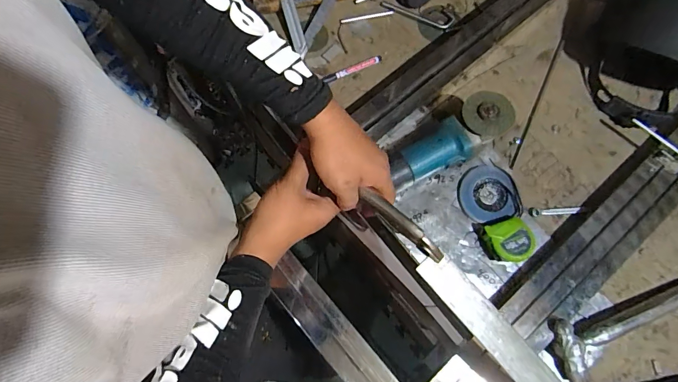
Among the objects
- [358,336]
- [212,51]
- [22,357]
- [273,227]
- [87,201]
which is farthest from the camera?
[358,336]

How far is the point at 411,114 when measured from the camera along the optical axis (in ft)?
2.162

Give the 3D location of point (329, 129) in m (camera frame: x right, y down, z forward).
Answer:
(-0.009, -0.064, 0.398)

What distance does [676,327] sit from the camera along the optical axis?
22.39 inches

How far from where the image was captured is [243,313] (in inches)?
14.37

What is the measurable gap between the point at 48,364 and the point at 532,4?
86.7 centimetres

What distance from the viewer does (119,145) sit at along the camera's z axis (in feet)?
0.801

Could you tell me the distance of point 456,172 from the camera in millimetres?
632

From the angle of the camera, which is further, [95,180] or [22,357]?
[95,180]

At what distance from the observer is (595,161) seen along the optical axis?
0.644 m

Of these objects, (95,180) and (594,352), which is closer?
(95,180)

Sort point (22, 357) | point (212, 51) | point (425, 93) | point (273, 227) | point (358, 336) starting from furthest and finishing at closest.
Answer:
point (425, 93), point (358, 336), point (273, 227), point (212, 51), point (22, 357)

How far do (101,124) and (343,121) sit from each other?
0.762ft

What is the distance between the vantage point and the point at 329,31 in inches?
28.28

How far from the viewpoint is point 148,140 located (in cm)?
28.6

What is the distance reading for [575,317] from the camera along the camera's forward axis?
0.558 metres

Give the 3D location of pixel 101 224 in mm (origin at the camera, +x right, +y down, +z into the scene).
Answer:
(-132, 18, 211)

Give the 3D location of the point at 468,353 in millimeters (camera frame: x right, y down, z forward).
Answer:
(217, 272, 638)

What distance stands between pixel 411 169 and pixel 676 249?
1.456 ft

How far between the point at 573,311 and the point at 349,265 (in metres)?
0.860

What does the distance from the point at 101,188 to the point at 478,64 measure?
0.661 meters

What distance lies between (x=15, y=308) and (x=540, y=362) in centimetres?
47.5

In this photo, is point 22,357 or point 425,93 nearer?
point 22,357
